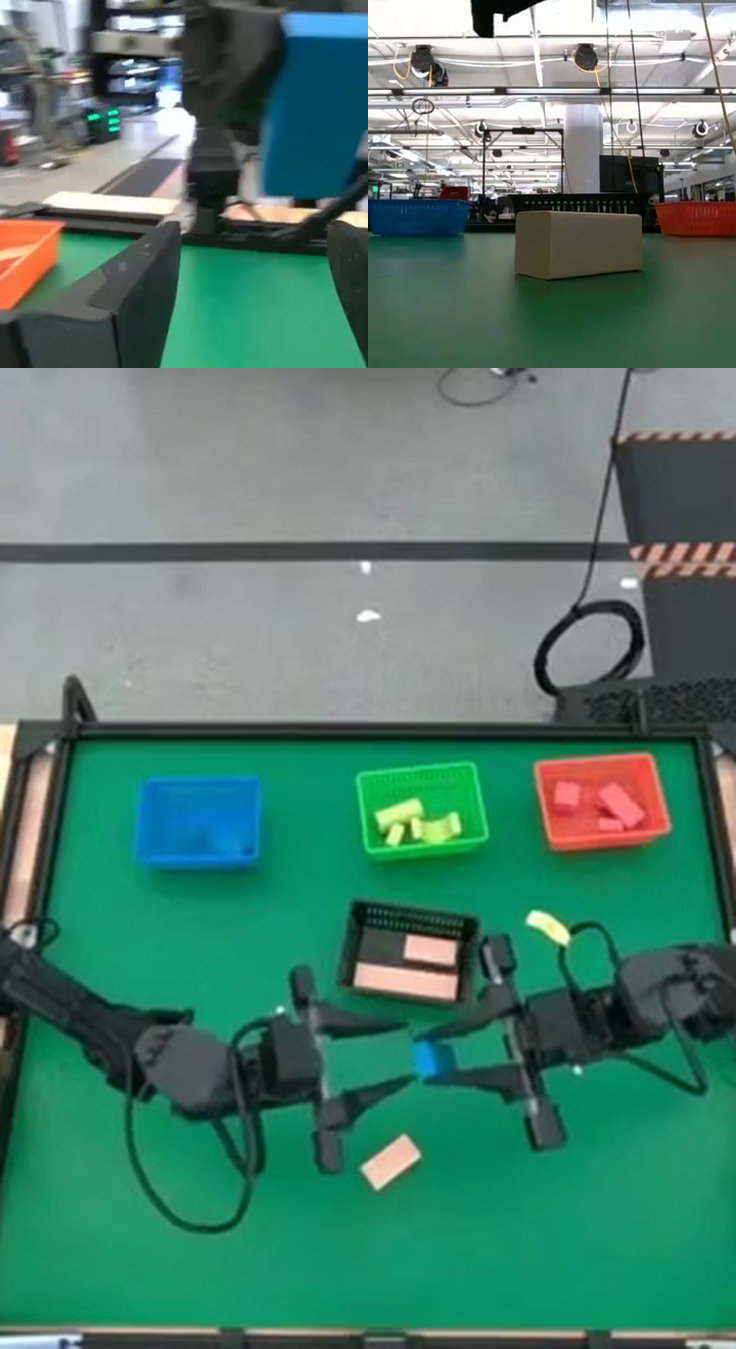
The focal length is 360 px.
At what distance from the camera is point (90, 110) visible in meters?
4.773

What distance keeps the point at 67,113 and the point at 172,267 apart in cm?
484.1

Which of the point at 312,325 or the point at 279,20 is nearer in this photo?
the point at 279,20

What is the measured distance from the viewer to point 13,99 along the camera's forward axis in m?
4.431

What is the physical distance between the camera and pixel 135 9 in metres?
0.172

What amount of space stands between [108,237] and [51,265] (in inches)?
3.98

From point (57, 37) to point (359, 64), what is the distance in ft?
17.702

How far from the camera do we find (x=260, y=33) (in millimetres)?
98

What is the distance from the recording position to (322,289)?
1.426 feet

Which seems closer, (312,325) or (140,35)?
(140,35)

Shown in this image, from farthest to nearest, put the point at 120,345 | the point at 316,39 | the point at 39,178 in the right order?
the point at 39,178
the point at 316,39
the point at 120,345

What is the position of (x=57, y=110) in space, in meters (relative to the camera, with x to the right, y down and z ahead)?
(-1.540, -0.902, 4.581)

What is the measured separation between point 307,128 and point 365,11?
0.253 feet

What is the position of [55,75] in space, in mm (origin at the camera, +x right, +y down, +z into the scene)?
(-1562, -1320, 4557)

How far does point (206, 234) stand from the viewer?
56.4 centimetres

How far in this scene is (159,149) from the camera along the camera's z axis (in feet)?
14.078

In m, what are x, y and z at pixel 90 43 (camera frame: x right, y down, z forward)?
(-0.044, -0.066, 0.175)

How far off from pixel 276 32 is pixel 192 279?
1.384 ft

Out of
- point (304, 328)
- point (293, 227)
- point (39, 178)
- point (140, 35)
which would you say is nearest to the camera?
point (140, 35)

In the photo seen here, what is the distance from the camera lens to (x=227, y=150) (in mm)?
536

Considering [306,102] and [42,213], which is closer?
[306,102]

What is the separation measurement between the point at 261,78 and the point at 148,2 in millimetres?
96

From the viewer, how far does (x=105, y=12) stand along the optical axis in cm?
17.5
